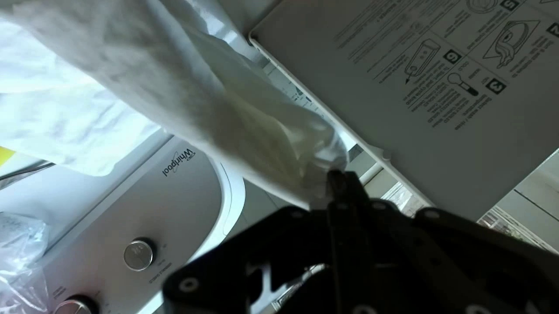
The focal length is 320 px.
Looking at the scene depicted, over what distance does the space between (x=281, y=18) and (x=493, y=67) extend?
0.32 metres

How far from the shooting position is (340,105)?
1.538ft

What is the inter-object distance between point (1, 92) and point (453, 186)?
550 mm

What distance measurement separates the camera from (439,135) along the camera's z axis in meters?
0.43

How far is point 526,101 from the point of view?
412 millimetres

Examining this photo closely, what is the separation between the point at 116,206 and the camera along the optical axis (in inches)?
22.18

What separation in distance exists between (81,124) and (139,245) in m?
0.22

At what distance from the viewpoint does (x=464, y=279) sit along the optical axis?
7.9 cm

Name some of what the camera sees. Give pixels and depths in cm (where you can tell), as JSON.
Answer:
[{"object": "lid", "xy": [419, 144], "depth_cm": 42.9}, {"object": "cloth", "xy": [209, 95]}]

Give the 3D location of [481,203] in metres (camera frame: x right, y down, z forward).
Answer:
(0.244, 0.056, 0.391)

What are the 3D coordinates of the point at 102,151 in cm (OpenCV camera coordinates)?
(-27.8, -1.0, 50.0)

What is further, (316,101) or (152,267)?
(152,267)

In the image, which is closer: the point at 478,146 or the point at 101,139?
the point at 478,146

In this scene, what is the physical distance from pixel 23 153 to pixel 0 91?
0.10 m

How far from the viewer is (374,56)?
48.1 centimetres

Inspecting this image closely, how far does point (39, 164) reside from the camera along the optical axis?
18.00 inches

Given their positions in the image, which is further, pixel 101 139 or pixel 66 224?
pixel 66 224

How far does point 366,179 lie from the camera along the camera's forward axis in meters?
0.77
